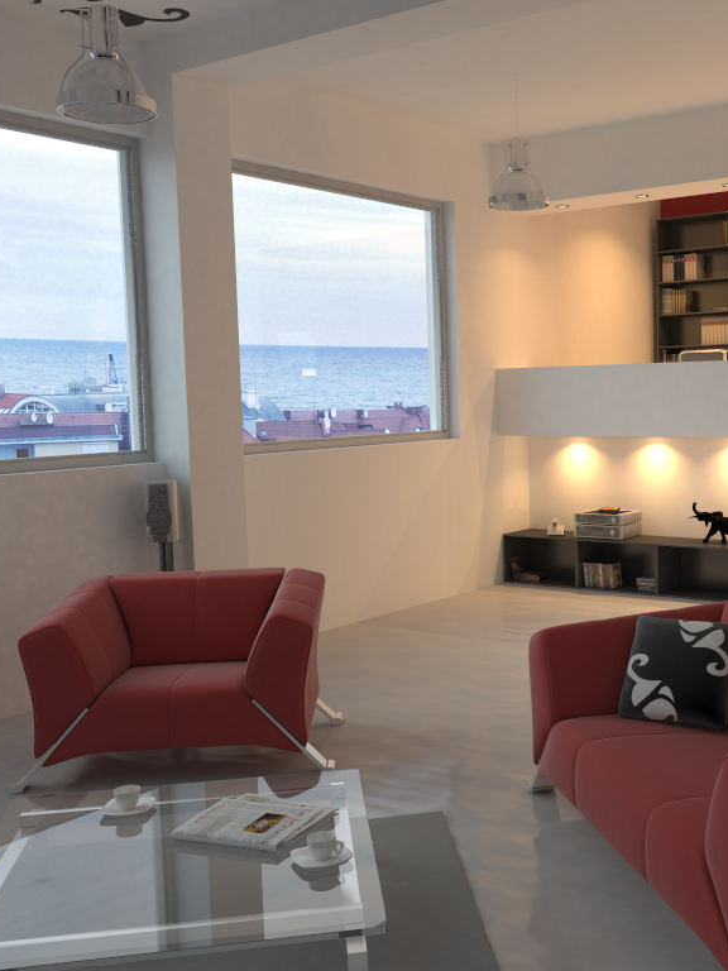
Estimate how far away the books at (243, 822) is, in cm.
329.1
